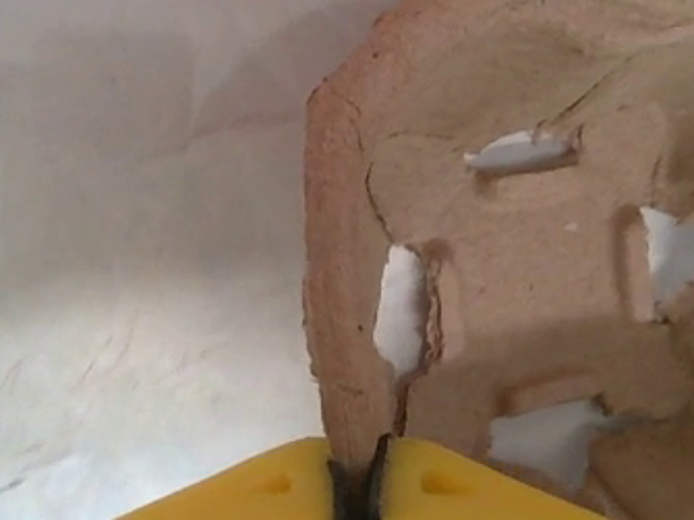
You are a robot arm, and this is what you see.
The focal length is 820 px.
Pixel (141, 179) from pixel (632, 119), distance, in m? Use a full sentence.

The straight-line distance between pixel (141, 179) and pixel (632, 119) is 0.079 m.

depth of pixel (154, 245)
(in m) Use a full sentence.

Pixel (154, 245) sits 0.123 m from the camera.

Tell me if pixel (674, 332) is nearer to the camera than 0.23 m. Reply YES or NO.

YES

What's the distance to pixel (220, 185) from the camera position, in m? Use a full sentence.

In this image, the depth of pixel (220, 185) is roughly 0.124 m.

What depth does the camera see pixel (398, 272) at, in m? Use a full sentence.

Seen from the camera, pixel (398, 272) lies at a depth of 0.135 m.

